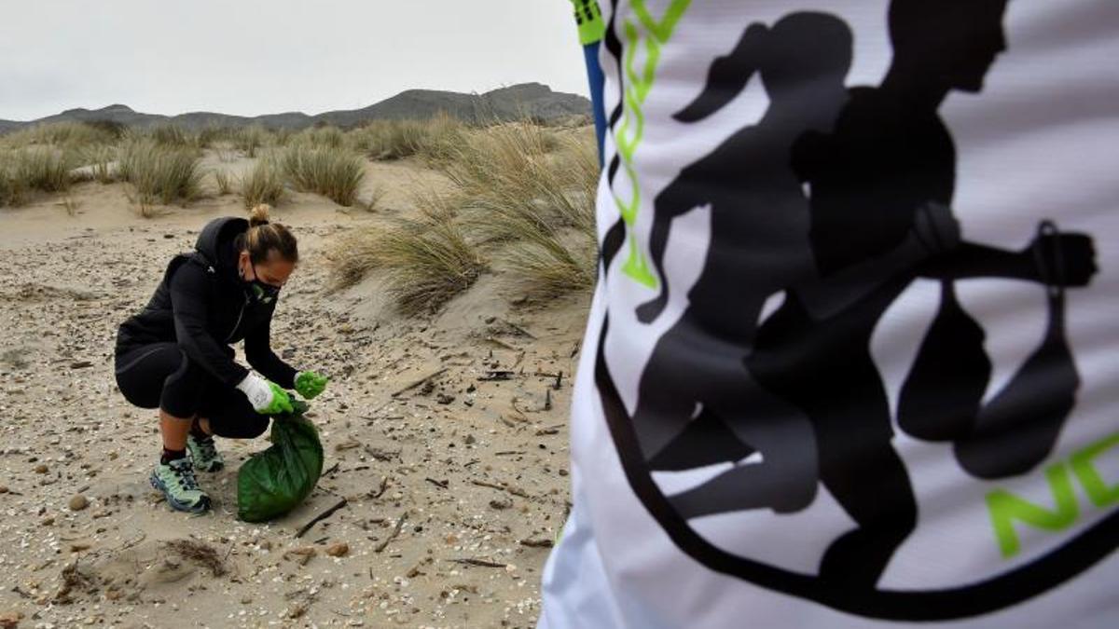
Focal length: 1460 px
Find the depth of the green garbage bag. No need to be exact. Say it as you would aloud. Four hundred seventy-nine centimetres.
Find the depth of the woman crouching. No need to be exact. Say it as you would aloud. Four hundred sixty-nine centimetres.
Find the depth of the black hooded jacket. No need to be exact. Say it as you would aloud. Four hundred eighty-three centimetres.
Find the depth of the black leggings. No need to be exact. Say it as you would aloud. Four hundred seventy-nine centimetres.
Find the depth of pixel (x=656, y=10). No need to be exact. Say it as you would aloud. Two hundred fifty-six centimetres.
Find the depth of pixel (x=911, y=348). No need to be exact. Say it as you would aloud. Two hundred forty centimetres.
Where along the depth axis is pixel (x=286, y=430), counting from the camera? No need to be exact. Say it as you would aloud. Four hundred eighty-four centimetres.
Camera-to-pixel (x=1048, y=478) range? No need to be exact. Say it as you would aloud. Two hundred thirty-six centimetres.
